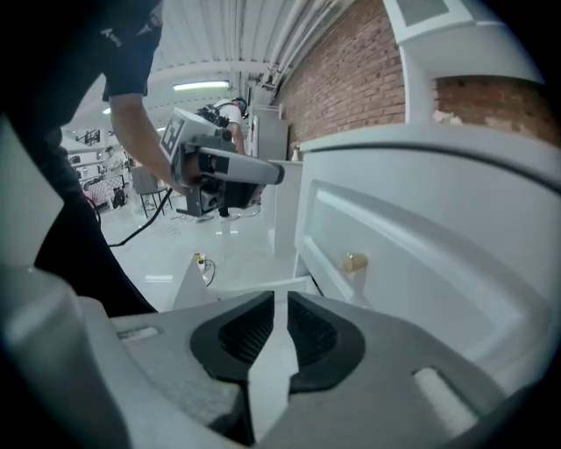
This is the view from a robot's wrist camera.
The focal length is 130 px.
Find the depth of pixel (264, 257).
108.1 centimeters
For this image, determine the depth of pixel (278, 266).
100.0 centimeters
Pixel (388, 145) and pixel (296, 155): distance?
188.3 centimeters
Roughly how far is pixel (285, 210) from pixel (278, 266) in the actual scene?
43.2 centimeters
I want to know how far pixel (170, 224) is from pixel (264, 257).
142.6 centimeters
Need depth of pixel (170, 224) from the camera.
147.0 centimeters
